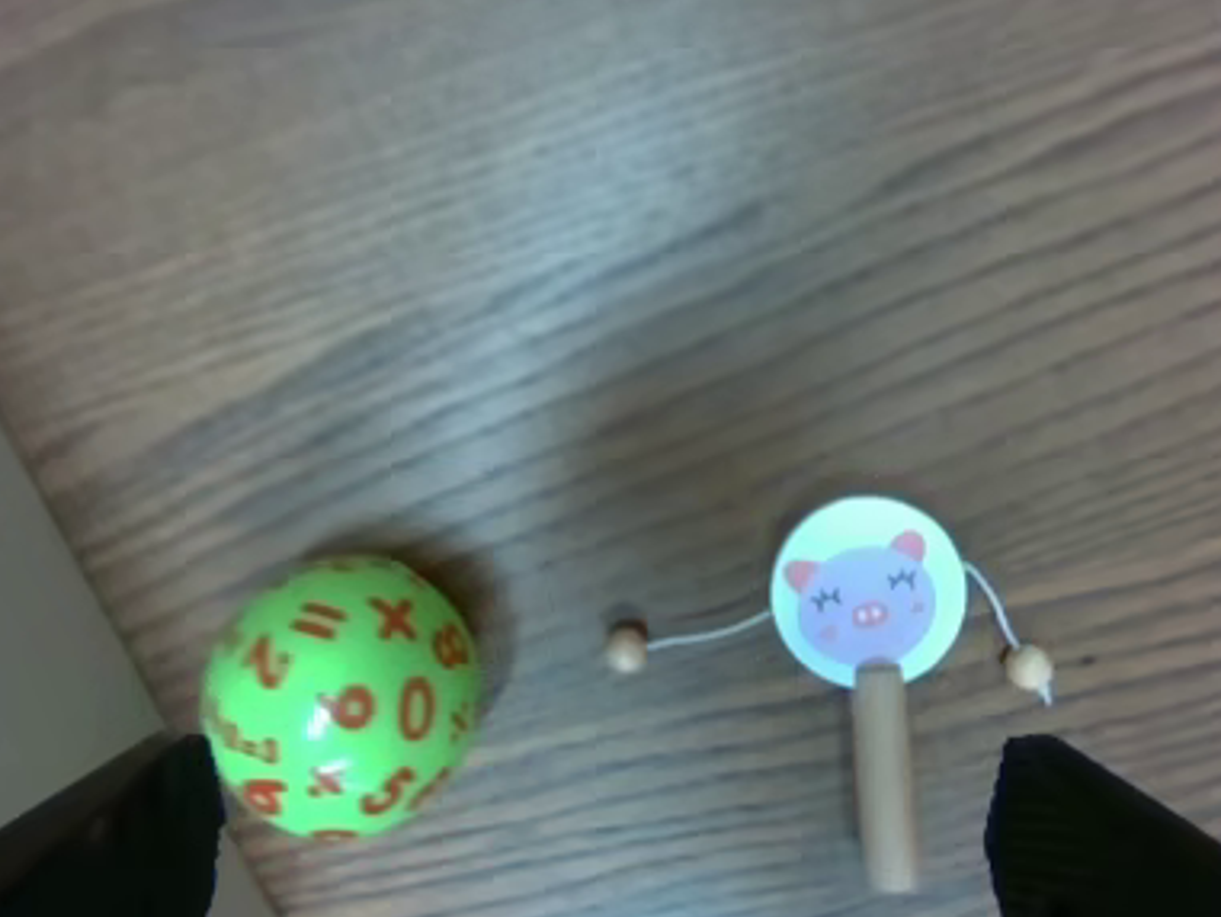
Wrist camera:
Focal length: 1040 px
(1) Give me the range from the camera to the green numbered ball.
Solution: The depth is 22.6 centimetres.
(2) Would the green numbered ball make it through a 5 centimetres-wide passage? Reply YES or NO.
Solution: NO
